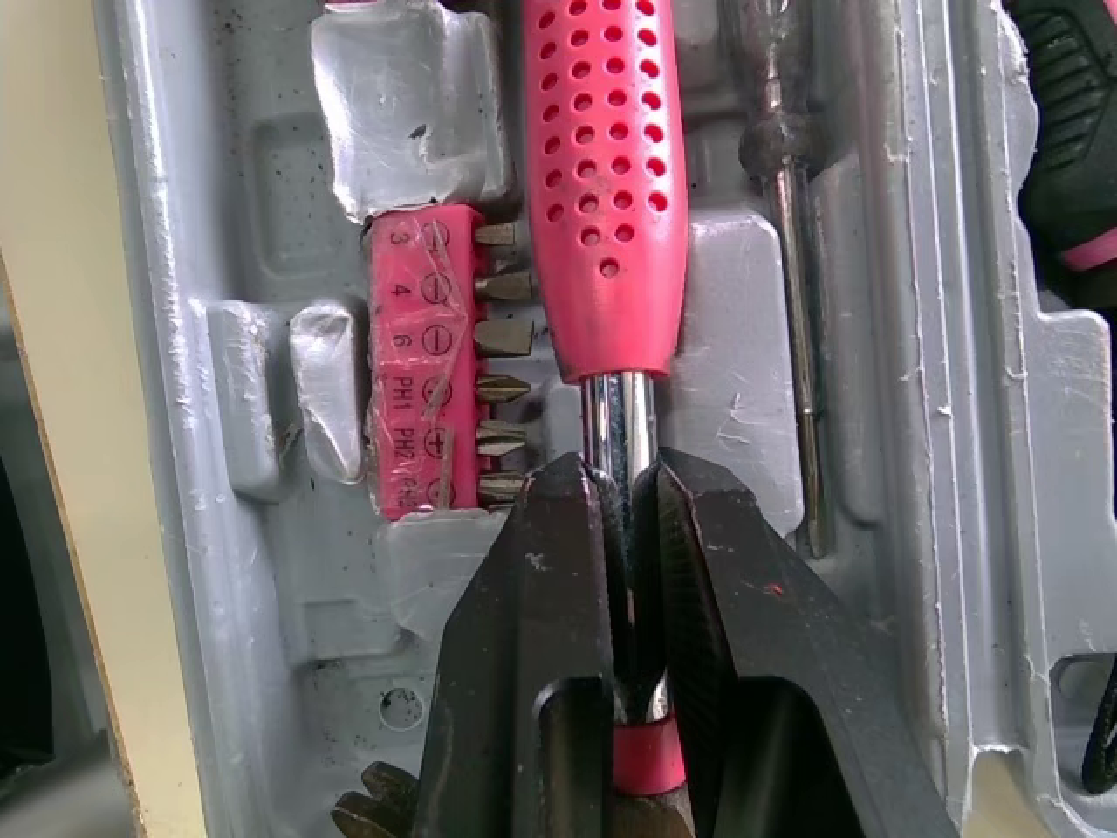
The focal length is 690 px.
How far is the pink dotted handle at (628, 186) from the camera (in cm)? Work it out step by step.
True size ≈ 2.1 cm
Edge pixels: (530, 192), (685, 184)
Size in the image = √((685 - 530)² + (192 - 184)²) = 155 px
Depth = focal length × true size / size in the image = 690 × 2.1 / 155 = 9.3 cm
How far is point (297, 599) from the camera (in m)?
0.11
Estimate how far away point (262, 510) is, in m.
0.11
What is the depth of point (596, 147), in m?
0.09
